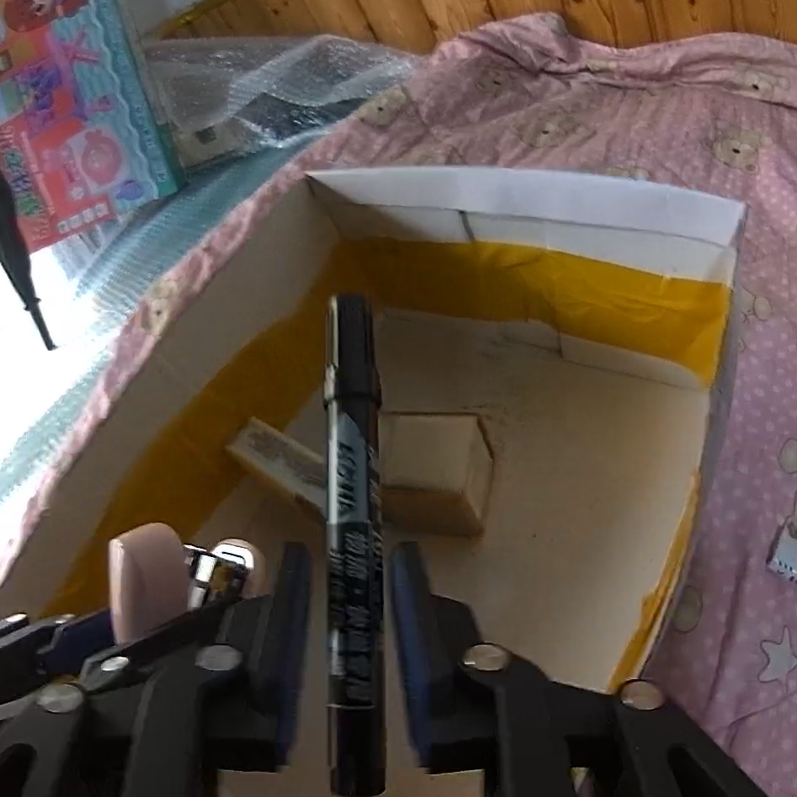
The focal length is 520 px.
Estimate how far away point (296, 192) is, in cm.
26.3
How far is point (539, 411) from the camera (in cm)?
26.5
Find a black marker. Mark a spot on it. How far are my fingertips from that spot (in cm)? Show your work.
Where the fingertips would meet: pixel (347, 565), depth ≈ 12.9 cm
Black marker: pixel (351, 507), depth ≈ 11.4 cm
Ahead = object depth - fingertip depth = 11.4 - 12.9 = -1.5 cm
Right of the fingertips ≈ 0.1 cm
Down from the fingertips ≈ -1.8 cm
Straight-line distance = √(ahead² + right² + down²) = √((-1.5)² + 0.1² + (-1.8)²) = 2.3 cm
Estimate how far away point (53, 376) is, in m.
0.572
